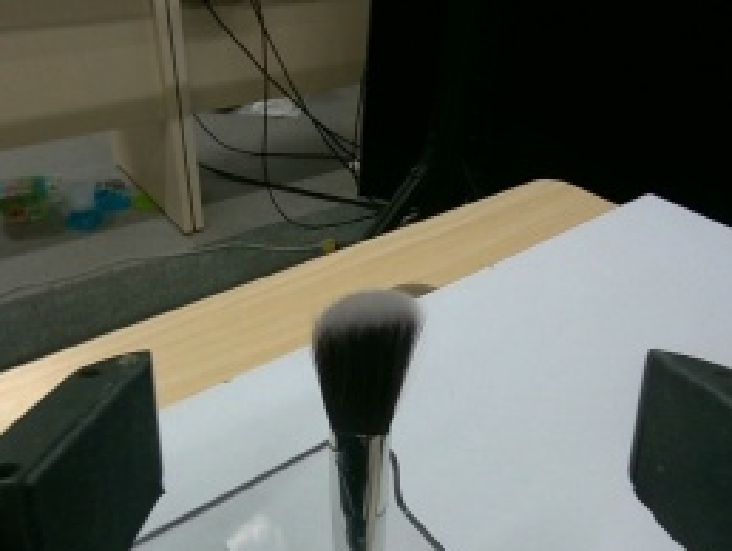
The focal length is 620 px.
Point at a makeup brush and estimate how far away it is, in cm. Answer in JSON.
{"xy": [367, 330], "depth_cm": 14.0}
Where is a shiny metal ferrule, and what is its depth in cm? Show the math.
Pixel: (358, 467)
Opposite edges: (333, 518), (384, 518)
Size in the image = 384 − 333 = 51 px
Real size ≈ 1.3 cm
Distance = focal length × real size ÷ size in the image = 620 × 1.3 ÷ 51 = 15.8 cm
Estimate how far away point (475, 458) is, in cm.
29.3
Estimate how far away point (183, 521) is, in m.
0.141
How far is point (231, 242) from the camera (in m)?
1.752
